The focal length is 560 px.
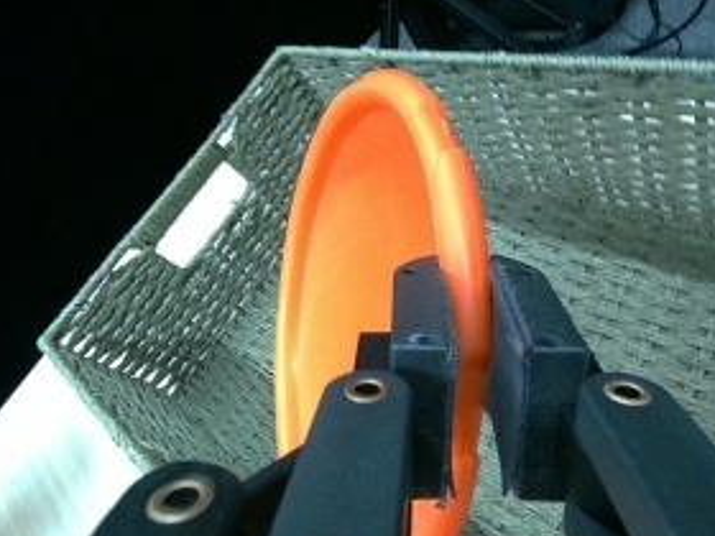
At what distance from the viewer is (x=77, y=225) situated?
3.608 ft

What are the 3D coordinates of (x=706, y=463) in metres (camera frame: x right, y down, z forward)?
(0.036, 0.020, 0.054)

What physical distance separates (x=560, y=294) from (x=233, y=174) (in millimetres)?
382

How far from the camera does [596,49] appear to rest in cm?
148.1

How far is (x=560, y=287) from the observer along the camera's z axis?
31.8cm

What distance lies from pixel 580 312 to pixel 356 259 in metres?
0.157

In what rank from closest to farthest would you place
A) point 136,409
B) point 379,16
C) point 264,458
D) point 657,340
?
1. point 657,340
2. point 136,409
3. point 264,458
4. point 379,16

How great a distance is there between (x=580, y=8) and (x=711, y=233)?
129.0cm

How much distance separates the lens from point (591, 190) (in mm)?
317

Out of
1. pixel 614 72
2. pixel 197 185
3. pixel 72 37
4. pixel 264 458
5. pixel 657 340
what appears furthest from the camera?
pixel 72 37

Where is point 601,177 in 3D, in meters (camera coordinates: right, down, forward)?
(0.138, -0.051, 0.302)

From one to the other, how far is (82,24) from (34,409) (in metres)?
0.754

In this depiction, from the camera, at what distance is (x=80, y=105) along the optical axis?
1.052 metres

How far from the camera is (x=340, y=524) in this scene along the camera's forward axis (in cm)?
5.1

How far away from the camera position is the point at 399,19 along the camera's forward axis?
4.789 ft

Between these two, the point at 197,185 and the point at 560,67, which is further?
the point at 197,185

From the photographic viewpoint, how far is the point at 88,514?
44.1cm

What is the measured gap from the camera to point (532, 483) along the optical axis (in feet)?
0.251

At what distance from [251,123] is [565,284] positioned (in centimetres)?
24.7

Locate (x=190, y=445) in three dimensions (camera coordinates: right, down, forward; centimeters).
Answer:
(-9.9, 10.6, 34.3)

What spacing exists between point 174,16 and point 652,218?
3.554 ft

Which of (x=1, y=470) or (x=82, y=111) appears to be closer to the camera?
(x=1, y=470)

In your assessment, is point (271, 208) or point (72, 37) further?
point (72, 37)
